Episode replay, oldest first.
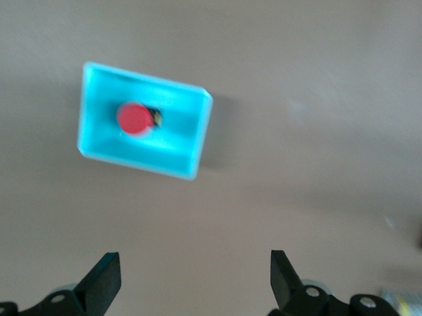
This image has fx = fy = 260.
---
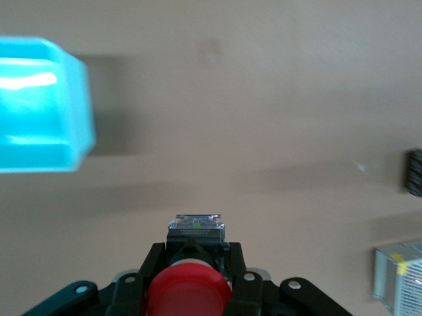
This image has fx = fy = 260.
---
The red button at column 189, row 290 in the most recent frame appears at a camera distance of 11 centimetres.
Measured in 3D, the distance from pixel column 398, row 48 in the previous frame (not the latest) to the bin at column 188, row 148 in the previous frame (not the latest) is 32 centimetres.
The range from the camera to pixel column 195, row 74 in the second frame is 28 centimetres.
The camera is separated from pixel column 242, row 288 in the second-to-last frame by 45 centimetres.
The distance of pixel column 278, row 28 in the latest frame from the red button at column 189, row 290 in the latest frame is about 28 centimetres.
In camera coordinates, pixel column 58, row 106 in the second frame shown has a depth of 28 centimetres.
